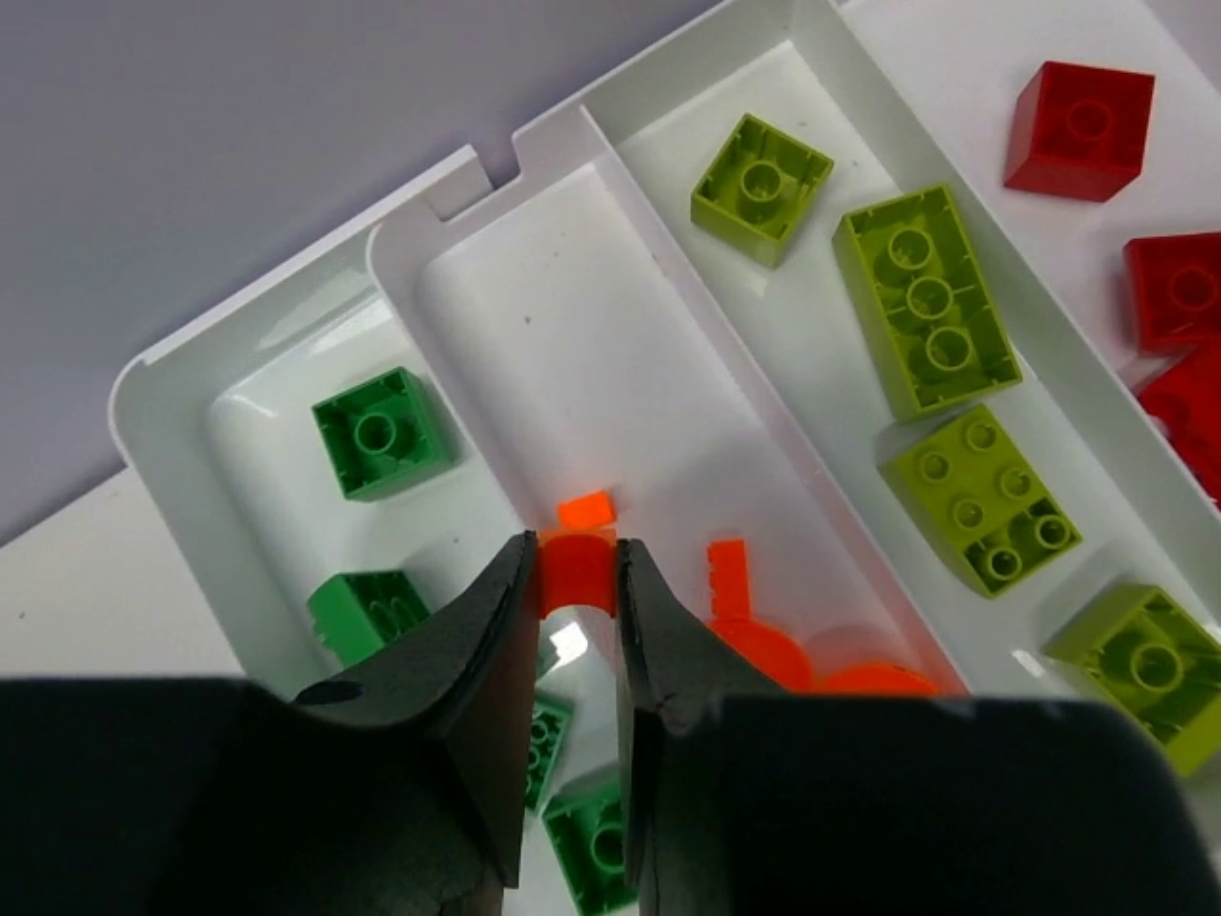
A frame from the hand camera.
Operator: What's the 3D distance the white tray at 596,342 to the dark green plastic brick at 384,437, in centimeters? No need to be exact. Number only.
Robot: 8
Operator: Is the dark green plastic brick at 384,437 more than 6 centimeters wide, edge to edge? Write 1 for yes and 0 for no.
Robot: 0
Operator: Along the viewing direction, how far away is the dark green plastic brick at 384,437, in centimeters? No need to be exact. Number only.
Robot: 24
